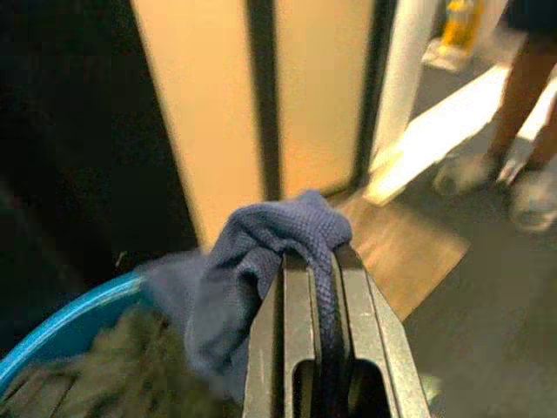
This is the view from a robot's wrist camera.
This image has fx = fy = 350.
**What is the distance between the camera and pixel (x=23, y=401) (cm)?**
Approximately 25.5 cm

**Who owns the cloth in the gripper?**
The photo can't show who owns it.

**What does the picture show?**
A gripper holds a bluish cloth beside a blue-rimmed container of dark fabric, with a person's legs in the blurry background.

**Looking at this photo, would you say pixel (x=528, y=227) is nearer to the camera than the point at (x=261, y=261)? (yes/no)**
No

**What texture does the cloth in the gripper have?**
A bumpy, waffle-like weave

**How far off is pixel (x=4, y=395) from whoever took this picture (cm)?**
Approximately 25.7 cm

